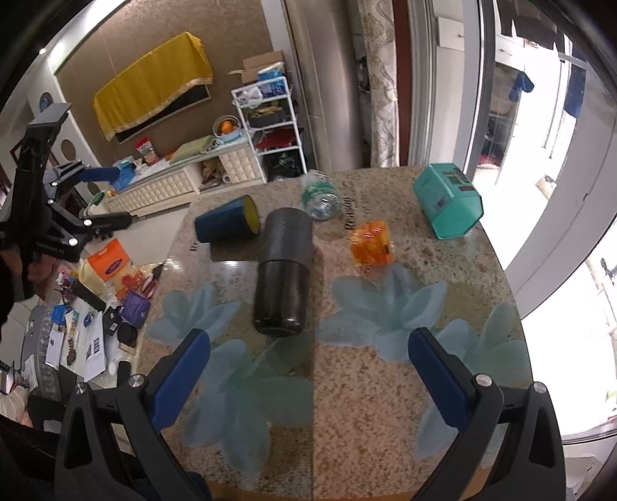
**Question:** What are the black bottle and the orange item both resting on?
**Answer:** A speckled tabletop with a floral pattern

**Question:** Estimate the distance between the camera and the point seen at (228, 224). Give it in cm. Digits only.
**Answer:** 39.8

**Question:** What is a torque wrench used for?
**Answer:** A torque wrench is used to tighten a bolt or nut to a specific torque.

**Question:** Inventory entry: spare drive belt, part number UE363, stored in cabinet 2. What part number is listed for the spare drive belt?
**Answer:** The spare drive belt's part number is UE363.

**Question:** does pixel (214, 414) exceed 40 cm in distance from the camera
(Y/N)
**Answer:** N.

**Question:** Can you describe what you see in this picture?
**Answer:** A speckled table with faded blue-green flowers holds a black bottle, a teal box, a small orange item and other containers, with gripper jaws in the foreground, another robotic gripper at the left and a cluttered room behind.

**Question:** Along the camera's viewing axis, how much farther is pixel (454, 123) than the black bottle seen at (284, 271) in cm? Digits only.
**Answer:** 81.5

